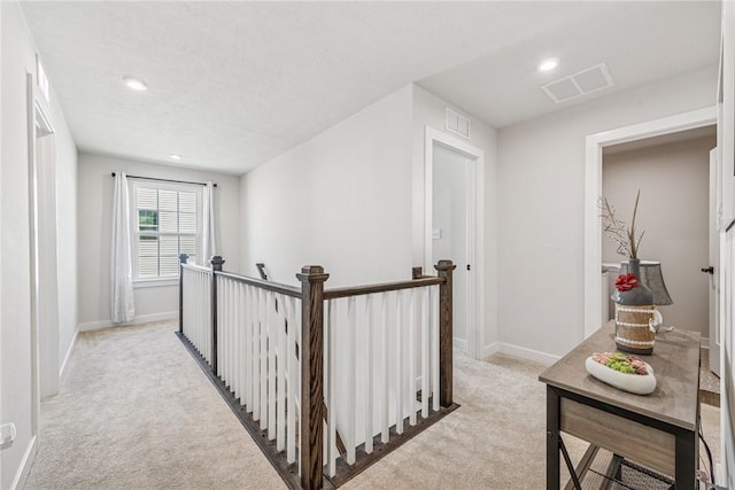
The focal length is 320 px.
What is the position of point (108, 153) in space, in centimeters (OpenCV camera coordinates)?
(-368, -131, 455)

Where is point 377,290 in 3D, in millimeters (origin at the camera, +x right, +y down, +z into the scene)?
(56, 265, 1846)

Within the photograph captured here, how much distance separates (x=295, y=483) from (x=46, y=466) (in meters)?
1.38

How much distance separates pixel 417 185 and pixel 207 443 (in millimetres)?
2266

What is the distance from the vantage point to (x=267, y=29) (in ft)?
6.39

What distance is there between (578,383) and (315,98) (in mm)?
2779

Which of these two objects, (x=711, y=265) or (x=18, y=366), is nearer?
(x=18, y=366)

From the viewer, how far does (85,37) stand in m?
2.01

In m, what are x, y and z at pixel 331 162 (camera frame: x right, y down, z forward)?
(-0.40, -0.92, 3.55)

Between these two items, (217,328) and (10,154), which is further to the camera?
(217,328)

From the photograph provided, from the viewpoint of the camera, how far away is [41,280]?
8.27ft

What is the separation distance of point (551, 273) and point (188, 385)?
3419 millimetres

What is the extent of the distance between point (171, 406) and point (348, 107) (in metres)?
2.87

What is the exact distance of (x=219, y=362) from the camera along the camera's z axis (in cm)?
277

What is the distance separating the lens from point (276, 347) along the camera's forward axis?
1.88 meters

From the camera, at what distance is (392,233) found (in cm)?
274

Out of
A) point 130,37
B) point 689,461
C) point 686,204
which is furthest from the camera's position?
point 686,204

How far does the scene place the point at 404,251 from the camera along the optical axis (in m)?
2.62

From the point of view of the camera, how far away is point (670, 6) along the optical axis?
1.72 m

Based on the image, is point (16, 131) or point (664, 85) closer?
point (16, 131)

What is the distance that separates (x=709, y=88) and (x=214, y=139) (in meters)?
4.64

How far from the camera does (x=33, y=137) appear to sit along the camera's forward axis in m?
1.83

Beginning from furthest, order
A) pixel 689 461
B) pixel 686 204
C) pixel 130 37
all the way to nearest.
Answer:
pixel 686 204 > pixel 130 37 > pixel 689 461
